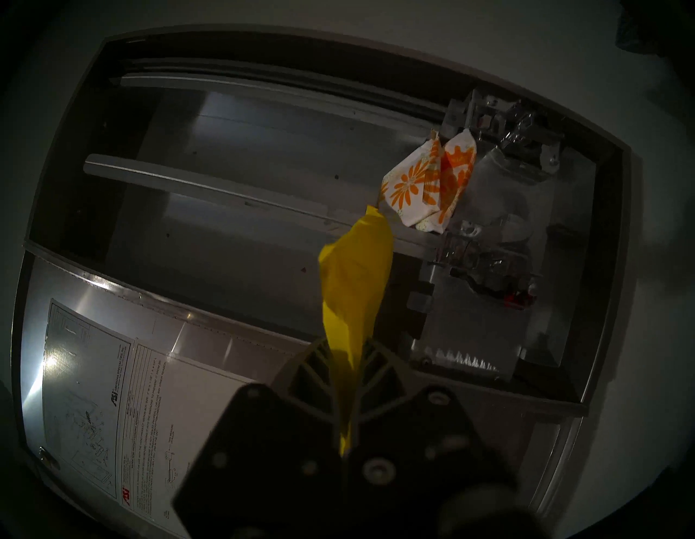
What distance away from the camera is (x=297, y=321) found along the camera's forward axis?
0.32 meters

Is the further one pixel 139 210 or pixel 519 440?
pixel 139 210

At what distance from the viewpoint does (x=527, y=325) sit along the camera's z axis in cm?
22.7

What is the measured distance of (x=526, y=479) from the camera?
0.22 meters

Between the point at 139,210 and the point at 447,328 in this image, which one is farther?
the point at 139,210

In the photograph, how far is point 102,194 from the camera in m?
0.31

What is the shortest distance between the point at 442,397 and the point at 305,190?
11.63 inches

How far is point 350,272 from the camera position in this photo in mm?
120

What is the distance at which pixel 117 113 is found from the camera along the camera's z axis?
11.59 inches

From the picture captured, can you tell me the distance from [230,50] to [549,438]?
0.53 metres

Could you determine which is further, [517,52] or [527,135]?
[517,52]

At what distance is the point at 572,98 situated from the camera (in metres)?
0.27

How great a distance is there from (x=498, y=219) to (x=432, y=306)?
0.10 m

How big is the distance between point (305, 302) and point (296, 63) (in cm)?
26.1

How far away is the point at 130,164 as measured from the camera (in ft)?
0.80

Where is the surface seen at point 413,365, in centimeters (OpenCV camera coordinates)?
(5.9, 8.3, 22.8)

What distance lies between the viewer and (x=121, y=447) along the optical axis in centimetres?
21.0

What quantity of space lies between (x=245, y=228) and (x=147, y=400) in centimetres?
21.5

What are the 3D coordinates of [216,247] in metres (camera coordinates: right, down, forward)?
(-0.163, -0.029, 0.321)

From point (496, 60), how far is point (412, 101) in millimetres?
163

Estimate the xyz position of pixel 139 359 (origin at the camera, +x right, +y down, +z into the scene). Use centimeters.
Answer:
(-19.9, 8.5, 22.4)
